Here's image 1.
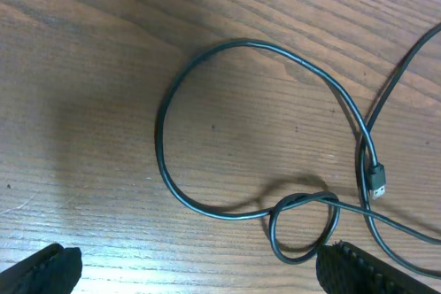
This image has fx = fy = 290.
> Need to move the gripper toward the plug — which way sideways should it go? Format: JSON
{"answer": "right"}
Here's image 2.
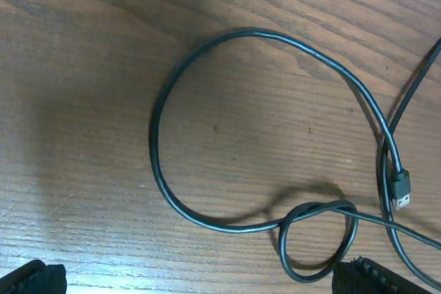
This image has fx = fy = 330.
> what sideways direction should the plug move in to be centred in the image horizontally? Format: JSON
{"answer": "left"}
